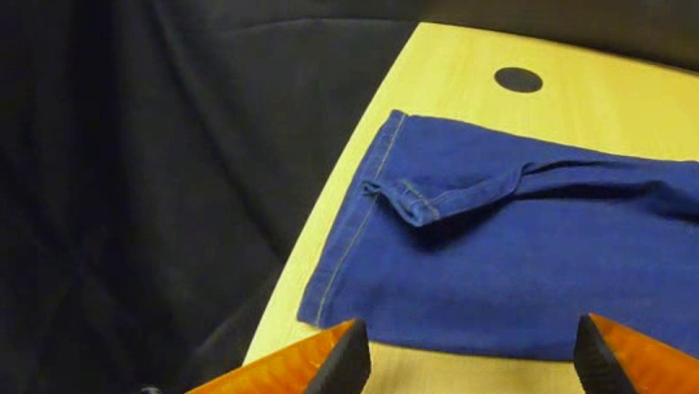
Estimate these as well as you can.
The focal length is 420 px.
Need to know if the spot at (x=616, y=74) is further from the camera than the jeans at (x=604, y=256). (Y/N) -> Y.
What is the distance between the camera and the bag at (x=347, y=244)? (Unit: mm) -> Bag not visible.
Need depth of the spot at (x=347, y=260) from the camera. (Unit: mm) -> 253
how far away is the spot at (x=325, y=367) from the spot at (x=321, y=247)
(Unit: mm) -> 148
